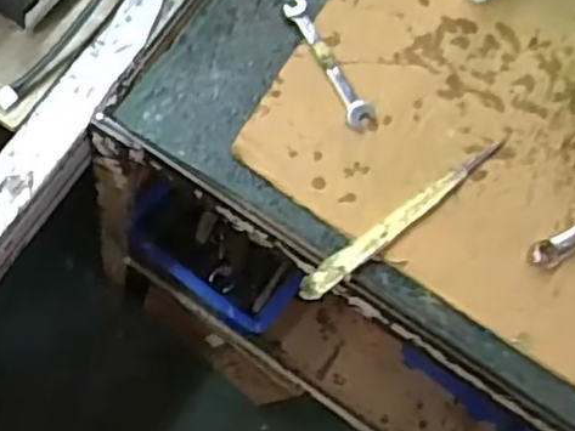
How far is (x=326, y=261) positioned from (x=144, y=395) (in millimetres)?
762

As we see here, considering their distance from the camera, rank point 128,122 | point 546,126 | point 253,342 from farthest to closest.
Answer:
point 253,342, point 546,126, point 128,122

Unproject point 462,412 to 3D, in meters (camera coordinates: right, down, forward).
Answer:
(0.213, 0.251, 0.999)

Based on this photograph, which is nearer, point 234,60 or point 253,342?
point 234,60

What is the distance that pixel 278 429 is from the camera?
4.178 feet

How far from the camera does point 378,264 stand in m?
0.551

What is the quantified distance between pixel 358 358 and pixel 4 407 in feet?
1.938

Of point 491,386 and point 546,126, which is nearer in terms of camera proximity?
point 491,386

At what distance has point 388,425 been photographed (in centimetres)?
97.1

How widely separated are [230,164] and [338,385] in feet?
1.658

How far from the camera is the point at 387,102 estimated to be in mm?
591

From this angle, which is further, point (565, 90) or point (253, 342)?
point (253, 342)

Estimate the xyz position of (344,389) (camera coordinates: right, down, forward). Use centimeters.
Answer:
(6.9, 22.3, 97.6)

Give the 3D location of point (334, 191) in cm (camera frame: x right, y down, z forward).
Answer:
(3.0, -1.6, 55.6)

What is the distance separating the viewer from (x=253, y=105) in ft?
1.871

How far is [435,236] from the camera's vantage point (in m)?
0.563

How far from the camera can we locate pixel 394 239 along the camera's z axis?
55.1cm

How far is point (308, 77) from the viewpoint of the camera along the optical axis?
1.896 ft

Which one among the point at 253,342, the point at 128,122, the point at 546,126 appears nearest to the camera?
the point at 128,122

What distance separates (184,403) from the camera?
1220 millimetres

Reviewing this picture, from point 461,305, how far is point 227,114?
0.700 ft

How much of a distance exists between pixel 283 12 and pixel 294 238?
181 millimetres
